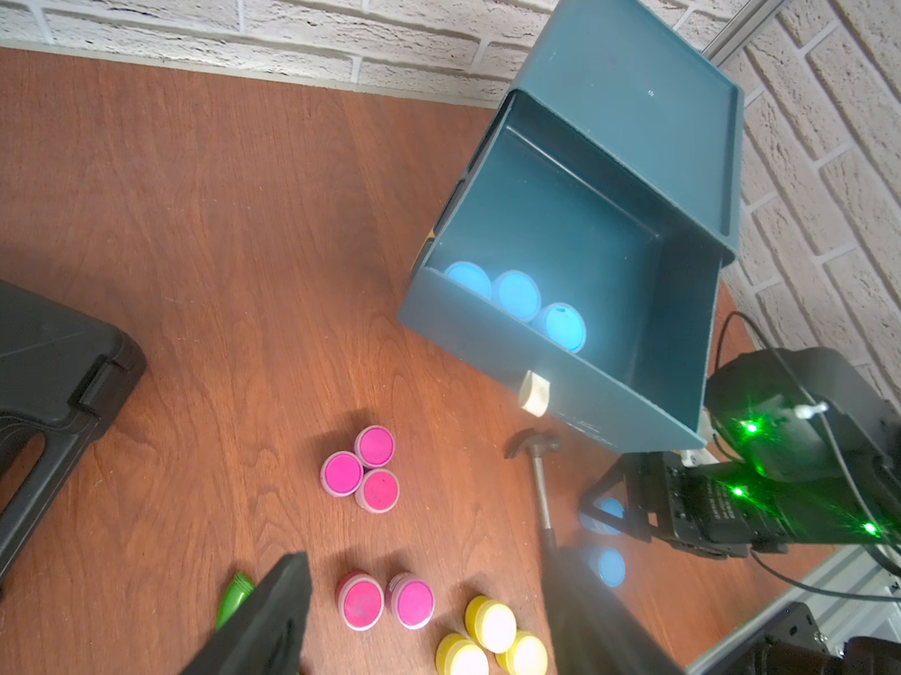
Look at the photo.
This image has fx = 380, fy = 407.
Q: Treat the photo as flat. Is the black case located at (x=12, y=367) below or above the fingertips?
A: above
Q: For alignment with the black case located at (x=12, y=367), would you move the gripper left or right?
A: left
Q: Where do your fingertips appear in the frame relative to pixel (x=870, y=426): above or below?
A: below
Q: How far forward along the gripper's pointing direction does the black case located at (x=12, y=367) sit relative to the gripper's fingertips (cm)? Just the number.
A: 14.2
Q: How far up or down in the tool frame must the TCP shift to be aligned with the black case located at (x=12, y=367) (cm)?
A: 2.8 down
